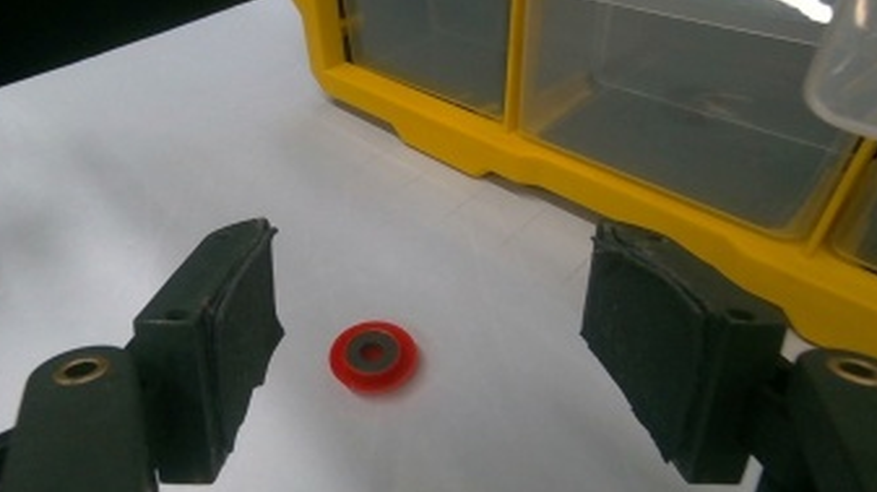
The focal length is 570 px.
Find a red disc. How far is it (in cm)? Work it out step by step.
Location: (373, 350)
Edge pixels: (331, 356), (417, 356)
Size in pixels = 417 − 331 = 86 px
True size ≈ 2.9 cm
Depth = focal length × true size / size in pixels = 570 × 2.9 / 86 = 19.2 cm
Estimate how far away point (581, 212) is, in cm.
24.6
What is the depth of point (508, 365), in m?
0.190
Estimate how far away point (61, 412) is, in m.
0.061
